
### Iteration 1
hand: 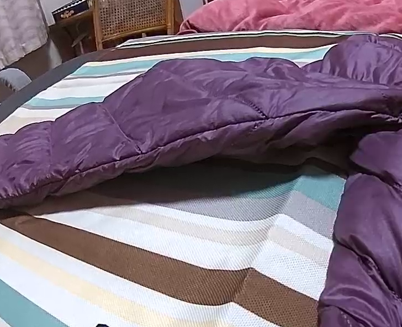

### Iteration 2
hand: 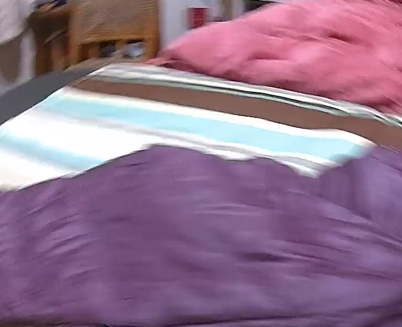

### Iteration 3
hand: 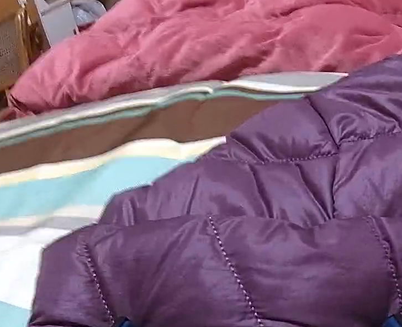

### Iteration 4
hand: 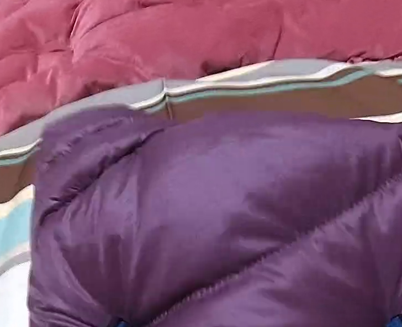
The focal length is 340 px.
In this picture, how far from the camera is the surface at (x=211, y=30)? 20.5 inches
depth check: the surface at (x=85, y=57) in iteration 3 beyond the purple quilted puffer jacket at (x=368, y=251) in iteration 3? yes
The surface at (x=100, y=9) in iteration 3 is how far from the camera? 77.4 inches
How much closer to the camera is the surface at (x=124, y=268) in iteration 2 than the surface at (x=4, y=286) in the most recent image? 0.9 inches
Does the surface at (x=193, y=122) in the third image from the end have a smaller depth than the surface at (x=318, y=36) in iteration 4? yes
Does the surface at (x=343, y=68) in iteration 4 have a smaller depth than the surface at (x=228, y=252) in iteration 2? no
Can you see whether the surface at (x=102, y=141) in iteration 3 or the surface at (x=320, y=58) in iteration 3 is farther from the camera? the surface at (x=320, y=58) in iteration 3
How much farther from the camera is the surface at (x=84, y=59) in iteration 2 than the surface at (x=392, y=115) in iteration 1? 45.2 inches
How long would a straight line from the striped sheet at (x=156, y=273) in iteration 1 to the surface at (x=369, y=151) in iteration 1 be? 4.4 inches
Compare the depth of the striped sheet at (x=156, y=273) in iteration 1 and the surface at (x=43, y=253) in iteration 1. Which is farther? the surface at (x=43, y=253) in iteration 1
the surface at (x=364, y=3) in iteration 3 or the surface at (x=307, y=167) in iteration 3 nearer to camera the surface at (x=307, y=167) in iteration 3
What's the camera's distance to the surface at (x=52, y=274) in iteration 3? 4.6 inches
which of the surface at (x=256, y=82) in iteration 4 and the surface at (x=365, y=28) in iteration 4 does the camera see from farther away the surface at (x=365, y=28) in iteration 4
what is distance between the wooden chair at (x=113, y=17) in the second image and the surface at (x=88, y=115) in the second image 39.9 inches
